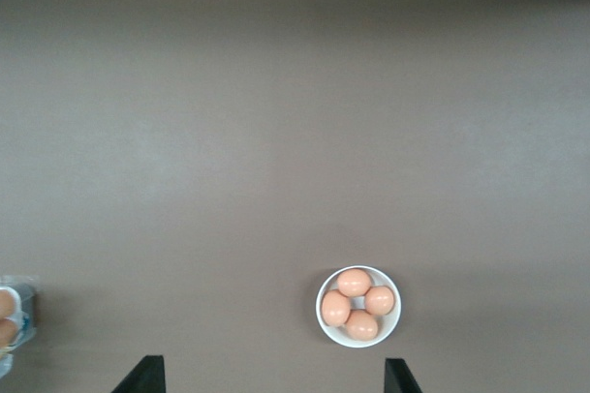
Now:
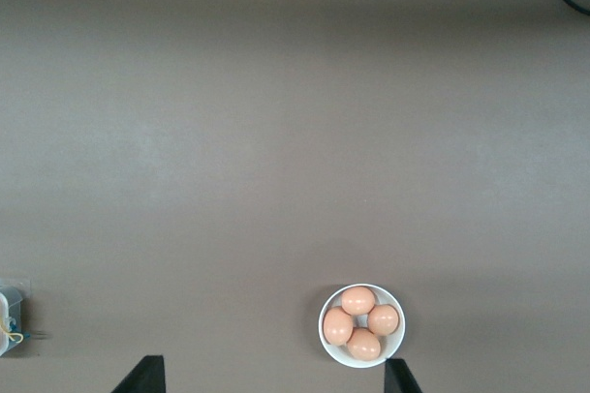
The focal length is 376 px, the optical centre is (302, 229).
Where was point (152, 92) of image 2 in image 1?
[147, 89]
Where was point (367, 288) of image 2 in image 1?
[363, 270]
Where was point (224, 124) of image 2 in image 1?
[217, 117]
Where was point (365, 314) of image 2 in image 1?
[362, 295]
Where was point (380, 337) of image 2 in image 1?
[377, 317]
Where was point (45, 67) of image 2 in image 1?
[43, 70]
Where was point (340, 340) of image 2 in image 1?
[338, 321]
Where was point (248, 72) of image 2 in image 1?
[238, 65]
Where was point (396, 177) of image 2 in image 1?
[387, 161]
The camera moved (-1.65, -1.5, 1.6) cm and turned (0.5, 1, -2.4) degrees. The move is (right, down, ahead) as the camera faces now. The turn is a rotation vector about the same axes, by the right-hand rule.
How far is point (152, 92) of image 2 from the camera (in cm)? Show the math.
Match in image 1: (147, 89)
Lens distortion: small
With the camera's turn undone = (147, 89) rotated by (-0.5, -1, 2.4) degrees = (146, 85)
Shift in y = 85 - 92 = -7 px, too small to triangulate
Depth by eye ≈ 53.8 cm
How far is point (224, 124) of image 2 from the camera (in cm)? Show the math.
Match in image 1: (217, 117)
Lens distortion: small
With the camera's turn undone = (217, 117) rotated by (-0.5, -1, 2.4) degrees = (215, 117)
Shift in x = 215 - 224 = -9 px, too small to triangulate
Depth by eye ≈ 54.0 cm
